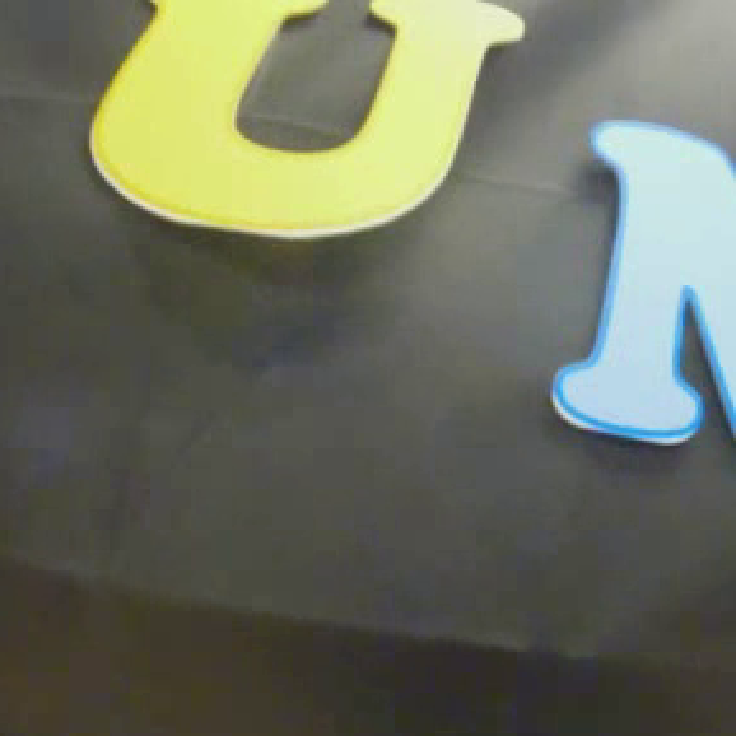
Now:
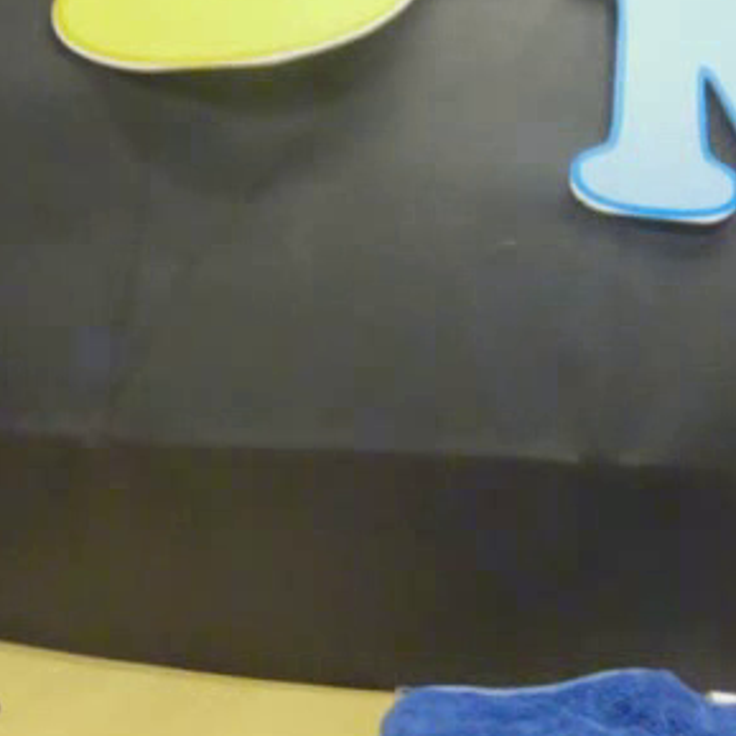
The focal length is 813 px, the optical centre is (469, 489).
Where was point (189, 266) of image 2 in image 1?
[196, 424]
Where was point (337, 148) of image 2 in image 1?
[347, 326]
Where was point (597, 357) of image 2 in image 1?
[554, 554]
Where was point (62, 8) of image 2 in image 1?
[101, 131]
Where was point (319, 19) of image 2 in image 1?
[346, 197]
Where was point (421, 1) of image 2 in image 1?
[442, 189]
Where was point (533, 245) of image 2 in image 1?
[513, 446]
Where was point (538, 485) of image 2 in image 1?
[487, 663]
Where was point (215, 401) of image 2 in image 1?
[204, 556]
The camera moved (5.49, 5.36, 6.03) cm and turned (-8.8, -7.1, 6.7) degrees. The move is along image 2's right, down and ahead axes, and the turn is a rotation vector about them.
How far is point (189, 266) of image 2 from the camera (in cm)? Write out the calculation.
Match in image 1: (196, 424)
Lens distortion: too large to triangulate
Depth ≈ 53.2 cm
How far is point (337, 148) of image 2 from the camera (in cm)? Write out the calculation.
Match in image 1: (347, 326)
Lens distortion: too large to triangulate
Depth ≈ 53.7 cm
